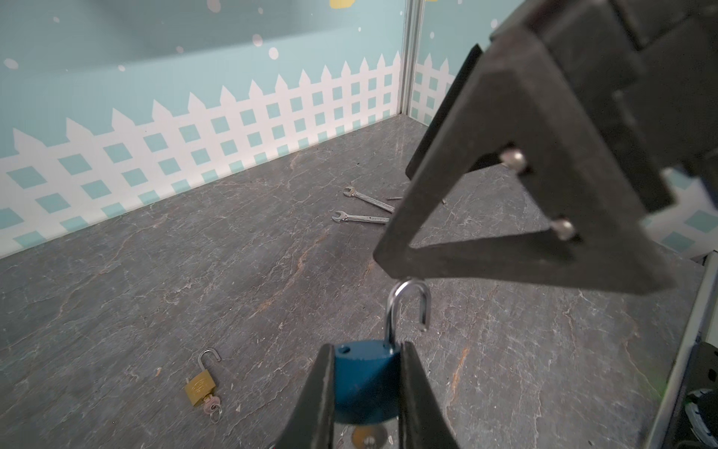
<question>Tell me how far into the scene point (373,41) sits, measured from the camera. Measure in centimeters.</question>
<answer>67</answer>
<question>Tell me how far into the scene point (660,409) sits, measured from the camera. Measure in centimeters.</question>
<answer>27</answer>
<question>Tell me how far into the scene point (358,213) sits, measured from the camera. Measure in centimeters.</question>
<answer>48</answer>
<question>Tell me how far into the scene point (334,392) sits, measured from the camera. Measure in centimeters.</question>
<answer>8</answer>
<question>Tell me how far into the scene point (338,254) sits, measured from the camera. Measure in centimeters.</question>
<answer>42</answer>
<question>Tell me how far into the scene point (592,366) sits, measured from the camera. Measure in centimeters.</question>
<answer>30</answer>
